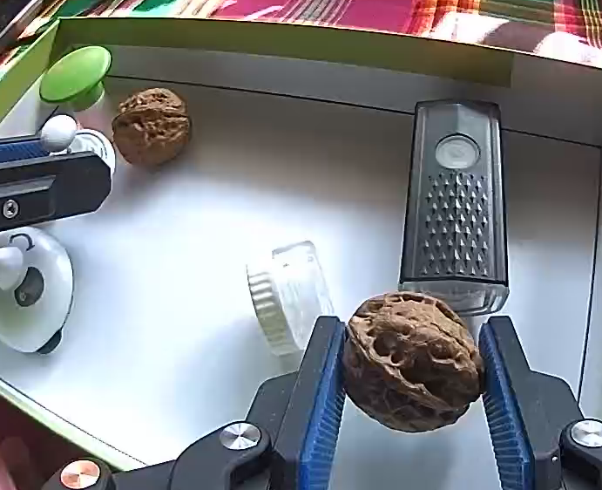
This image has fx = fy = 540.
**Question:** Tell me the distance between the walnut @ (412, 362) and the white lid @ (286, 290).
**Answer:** 3.8 cm

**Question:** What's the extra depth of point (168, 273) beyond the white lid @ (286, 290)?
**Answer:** 4.3 cm

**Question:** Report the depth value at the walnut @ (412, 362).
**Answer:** 10.1 cm

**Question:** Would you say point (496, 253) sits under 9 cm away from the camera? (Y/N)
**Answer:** N

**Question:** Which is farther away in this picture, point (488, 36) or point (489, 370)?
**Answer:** Point (488, 36)

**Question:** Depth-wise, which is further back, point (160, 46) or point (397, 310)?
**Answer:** Point (160, 46)

